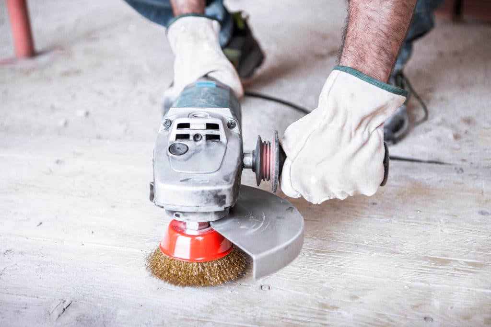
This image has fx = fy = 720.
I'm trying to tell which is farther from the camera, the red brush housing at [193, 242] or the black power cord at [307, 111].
The black power cord.
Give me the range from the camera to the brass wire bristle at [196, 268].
0.985 m.
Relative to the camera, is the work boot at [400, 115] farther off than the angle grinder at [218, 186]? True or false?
True.
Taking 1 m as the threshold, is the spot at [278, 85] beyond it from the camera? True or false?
True.
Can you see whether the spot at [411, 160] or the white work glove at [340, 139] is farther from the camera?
The spot at [411, 160].
